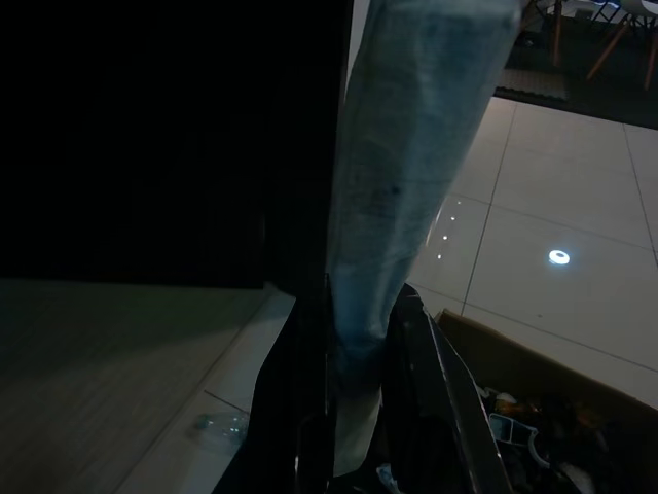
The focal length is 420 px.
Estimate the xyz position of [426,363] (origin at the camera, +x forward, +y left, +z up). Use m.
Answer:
(0.070, -0.016, -0.020)

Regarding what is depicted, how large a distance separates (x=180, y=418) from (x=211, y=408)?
63 mm

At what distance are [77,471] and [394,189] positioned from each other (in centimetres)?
99.0

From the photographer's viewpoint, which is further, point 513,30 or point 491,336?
point 491,336

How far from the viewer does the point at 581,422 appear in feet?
2.248

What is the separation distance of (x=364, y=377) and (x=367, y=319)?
17mm

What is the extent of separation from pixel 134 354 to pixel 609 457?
3.118ft

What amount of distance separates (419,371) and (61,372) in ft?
3.511

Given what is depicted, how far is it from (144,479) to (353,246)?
0.915 m

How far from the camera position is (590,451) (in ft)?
2.273

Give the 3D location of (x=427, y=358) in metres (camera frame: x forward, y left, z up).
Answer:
(0.071, -0.017, -0.019)

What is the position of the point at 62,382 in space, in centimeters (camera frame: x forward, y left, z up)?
(90.1, 57.4, -29.5)

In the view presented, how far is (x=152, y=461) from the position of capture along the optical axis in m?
0.804

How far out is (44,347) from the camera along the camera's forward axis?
95.6cm

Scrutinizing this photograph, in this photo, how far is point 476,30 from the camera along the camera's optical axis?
2.94 inches

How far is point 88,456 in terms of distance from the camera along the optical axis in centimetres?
81.5

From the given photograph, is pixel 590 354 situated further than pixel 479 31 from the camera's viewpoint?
Yes

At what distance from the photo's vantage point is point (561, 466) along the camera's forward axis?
0.684 metres

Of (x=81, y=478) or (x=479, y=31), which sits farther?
(x=81, y=478)

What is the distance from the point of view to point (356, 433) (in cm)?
10.1

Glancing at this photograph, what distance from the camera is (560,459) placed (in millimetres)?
685
